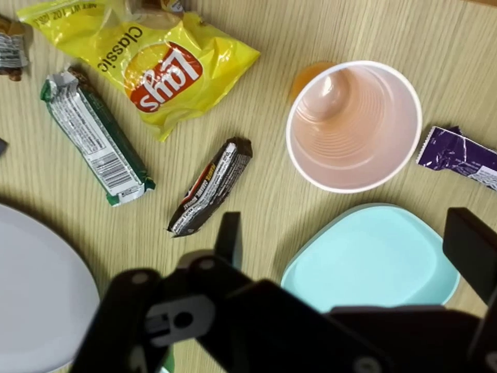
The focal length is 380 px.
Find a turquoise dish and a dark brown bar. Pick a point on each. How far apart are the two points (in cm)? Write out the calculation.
Turquoise dish: pixel (367, 259), depth ≈ 44.4 cm
Dark brown bar: pixel (209, 187), depth ≈ 36.4 cm
Difference across the image ≈ 19.1 cm
Depth difference = 44.4 − 36.4 = 8.0 cm
Total distance = √(difference across the image² + depth difference²) = √(19.1² + 8.0²) = 20.7 cm
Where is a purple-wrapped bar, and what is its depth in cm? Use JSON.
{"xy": [481, 163], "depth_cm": 37.1}
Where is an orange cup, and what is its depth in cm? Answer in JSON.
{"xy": [352, 130], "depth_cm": 33.2}
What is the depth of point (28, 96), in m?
0.343
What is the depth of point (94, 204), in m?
0.394
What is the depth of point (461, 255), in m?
0.146
